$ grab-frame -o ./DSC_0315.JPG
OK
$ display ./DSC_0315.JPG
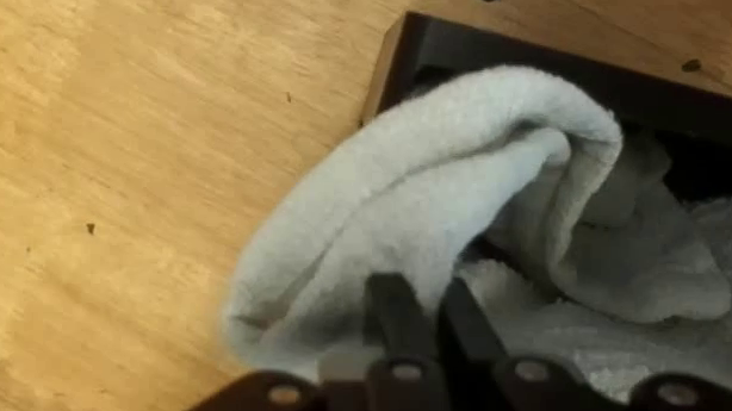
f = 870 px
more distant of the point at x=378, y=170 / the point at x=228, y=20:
the point at x=228, y=20
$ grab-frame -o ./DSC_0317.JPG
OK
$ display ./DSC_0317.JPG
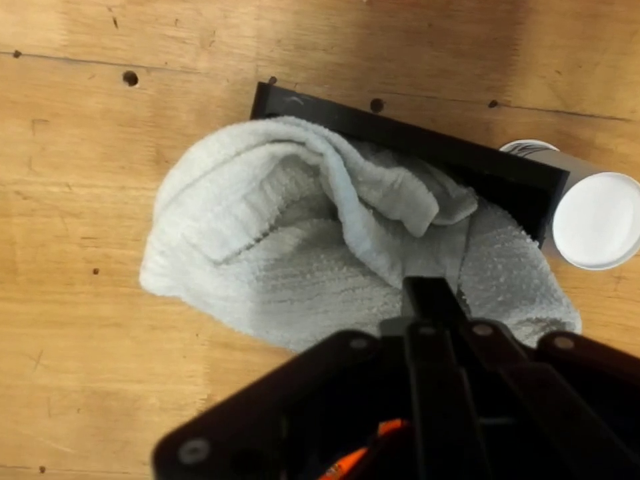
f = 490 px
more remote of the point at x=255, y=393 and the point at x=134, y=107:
the point at x=134, y=107
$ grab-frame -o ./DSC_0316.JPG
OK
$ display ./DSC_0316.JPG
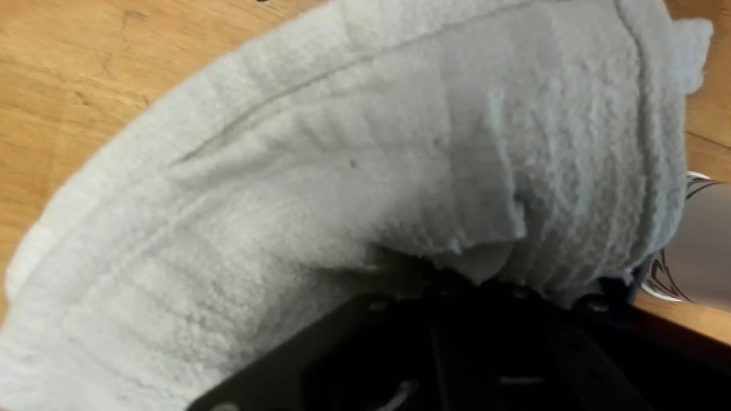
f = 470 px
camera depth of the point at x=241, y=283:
5.1 in
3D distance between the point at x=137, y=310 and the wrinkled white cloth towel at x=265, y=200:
1.9 in
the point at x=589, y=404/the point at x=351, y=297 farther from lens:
the point at x=351, y=297
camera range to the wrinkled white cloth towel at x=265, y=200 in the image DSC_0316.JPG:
5.0 in
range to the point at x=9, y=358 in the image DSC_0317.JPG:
14.3 in
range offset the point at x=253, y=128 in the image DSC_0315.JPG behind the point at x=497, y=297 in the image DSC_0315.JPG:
5.4 in
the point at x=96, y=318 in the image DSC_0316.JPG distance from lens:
5.3 in
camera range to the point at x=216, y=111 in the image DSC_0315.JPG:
13.2 in
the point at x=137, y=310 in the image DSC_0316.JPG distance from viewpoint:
5.1 in
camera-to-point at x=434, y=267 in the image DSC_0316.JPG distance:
5.5 in
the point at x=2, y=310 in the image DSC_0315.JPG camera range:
13.6 in
